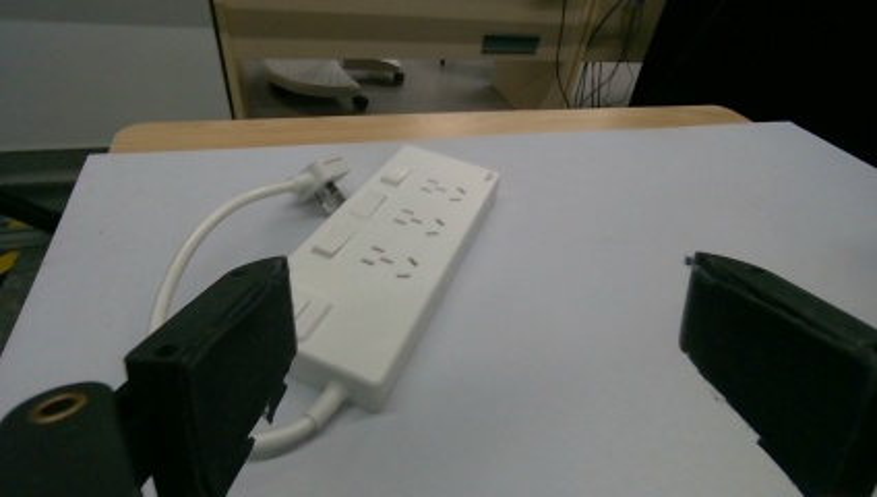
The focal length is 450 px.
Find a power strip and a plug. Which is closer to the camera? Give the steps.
Power strip: pixel (373, 268), depth: about 26.2 cm
Plug: pixel (317, 179), depth: about 31.1 cm
Depths: 26.2 < 31.1
Answer: power strip
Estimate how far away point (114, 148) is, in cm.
39.9
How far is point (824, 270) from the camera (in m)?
0.361
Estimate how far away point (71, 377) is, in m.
0.213
